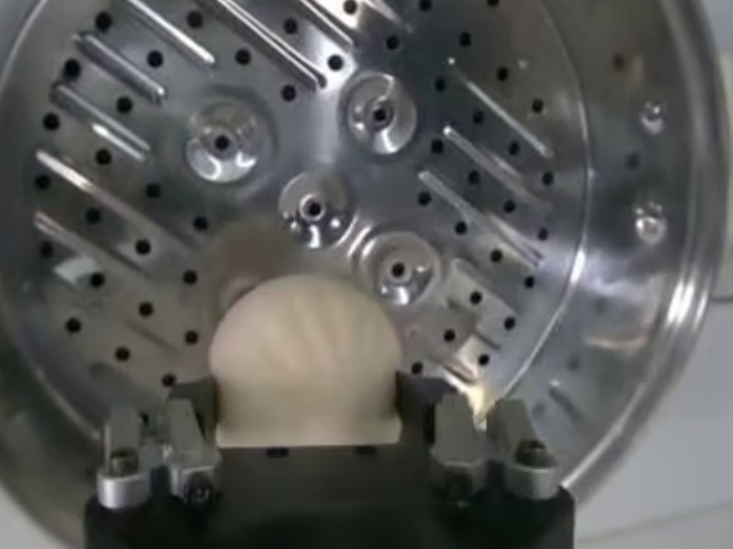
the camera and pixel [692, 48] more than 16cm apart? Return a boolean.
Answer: True
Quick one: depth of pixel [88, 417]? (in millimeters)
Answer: About 263mm
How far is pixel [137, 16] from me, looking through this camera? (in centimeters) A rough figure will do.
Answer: About 24cm
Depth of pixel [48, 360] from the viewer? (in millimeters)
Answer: About 256mm
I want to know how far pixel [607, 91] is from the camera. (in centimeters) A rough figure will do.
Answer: About 29cm
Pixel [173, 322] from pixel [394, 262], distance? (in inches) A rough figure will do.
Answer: About 4in
